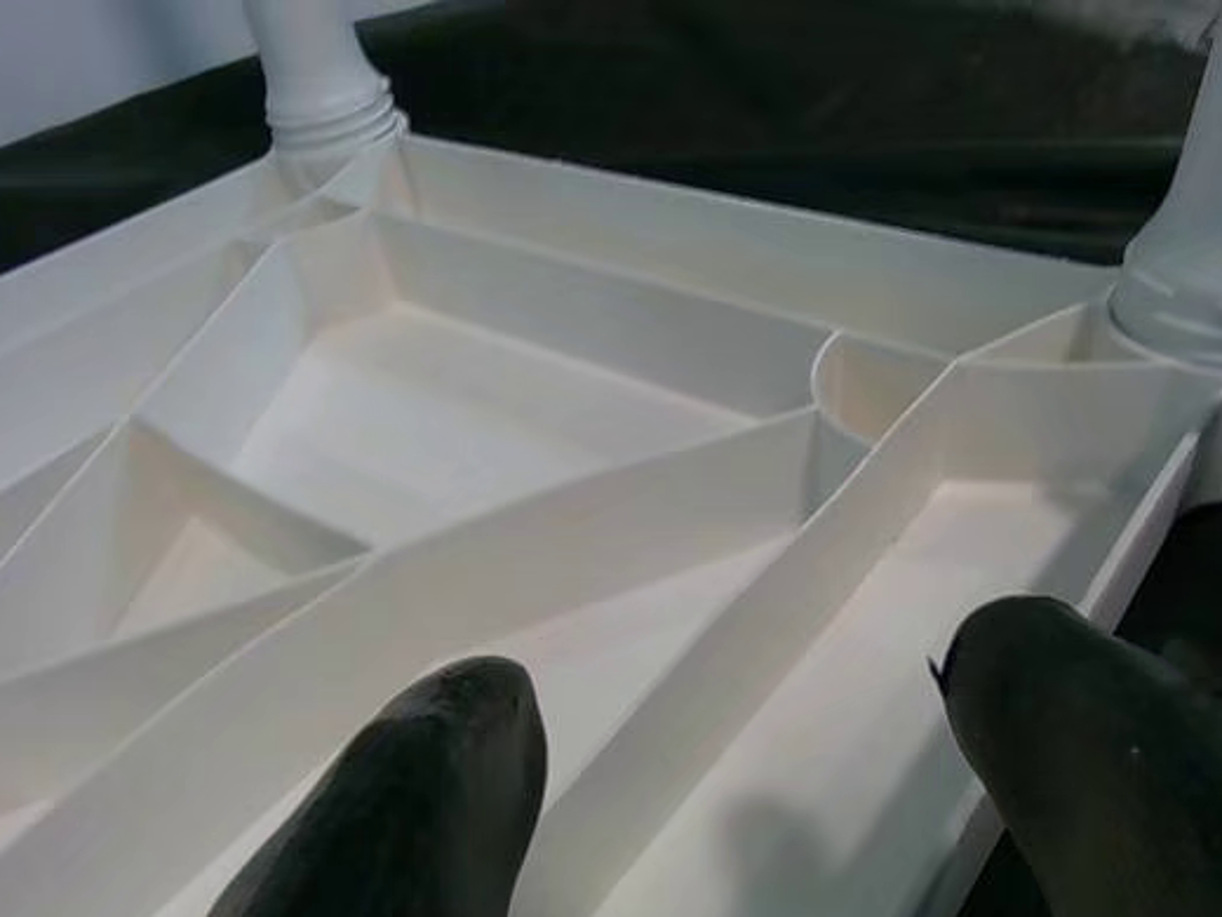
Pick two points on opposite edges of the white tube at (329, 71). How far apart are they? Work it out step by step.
True span ≈ 3.7 cm
Opposite edges: (265, 84), (369, 63)
Span in pixels = √((369 − 265)² + (84 − 63)²) = 106 px
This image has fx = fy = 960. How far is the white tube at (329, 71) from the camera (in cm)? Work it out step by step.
Distance from the camera = focal length × true span / span in pixels = 960 × 3.7 / 106 = 33.5 cm
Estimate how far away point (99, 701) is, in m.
0.17
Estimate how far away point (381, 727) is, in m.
0.08
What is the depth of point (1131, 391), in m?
0.21
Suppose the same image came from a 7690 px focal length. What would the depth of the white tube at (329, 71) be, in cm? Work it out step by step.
Distance from the camera = focal length × true span / span in pixels = 7690 × 3.7 / 106 = 268.4 cm
